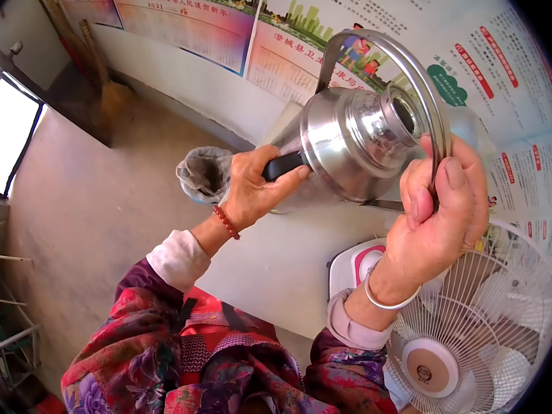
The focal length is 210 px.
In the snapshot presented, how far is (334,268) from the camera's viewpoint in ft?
1.674

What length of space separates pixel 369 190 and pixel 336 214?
307mm

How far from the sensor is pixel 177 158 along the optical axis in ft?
3.579

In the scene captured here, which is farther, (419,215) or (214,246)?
(214,246)

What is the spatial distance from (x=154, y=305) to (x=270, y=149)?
0.234m

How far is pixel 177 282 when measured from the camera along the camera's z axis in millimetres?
248

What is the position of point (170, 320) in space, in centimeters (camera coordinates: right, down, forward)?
(-13.7, 15.2, 22.6)

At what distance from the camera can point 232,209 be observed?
0.251 meters

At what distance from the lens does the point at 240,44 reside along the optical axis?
0.420 meters

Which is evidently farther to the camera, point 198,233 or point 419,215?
point 198,233

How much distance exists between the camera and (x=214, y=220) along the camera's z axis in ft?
0.859

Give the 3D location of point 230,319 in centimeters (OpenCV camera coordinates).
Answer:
(-9.9, 25.7, 42.8)

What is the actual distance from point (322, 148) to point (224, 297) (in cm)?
44.0

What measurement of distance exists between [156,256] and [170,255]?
0.078 ft

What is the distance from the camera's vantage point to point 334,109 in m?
0.196

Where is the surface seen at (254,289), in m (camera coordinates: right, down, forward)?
(-0.051, 0.205, 0.500)

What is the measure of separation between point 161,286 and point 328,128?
0.890 ft

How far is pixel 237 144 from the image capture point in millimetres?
1136

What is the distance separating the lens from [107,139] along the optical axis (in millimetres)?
934

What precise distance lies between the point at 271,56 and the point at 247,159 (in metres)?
0.374
